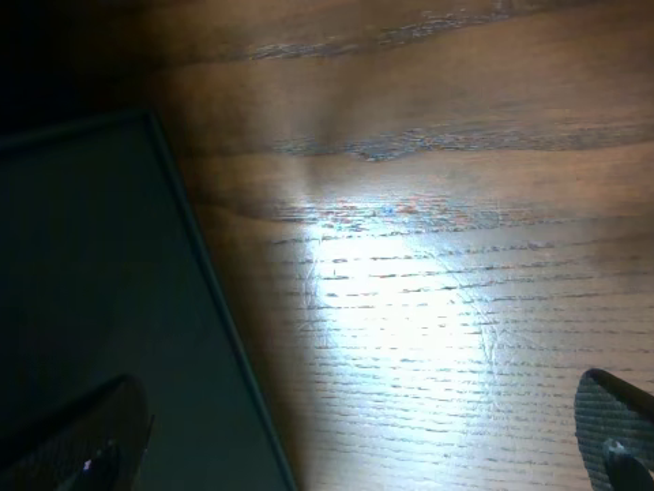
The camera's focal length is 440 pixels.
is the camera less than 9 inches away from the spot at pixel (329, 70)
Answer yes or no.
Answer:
Yes
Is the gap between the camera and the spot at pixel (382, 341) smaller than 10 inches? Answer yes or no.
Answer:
Yes
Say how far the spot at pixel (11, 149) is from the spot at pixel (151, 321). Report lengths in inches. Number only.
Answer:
2.1
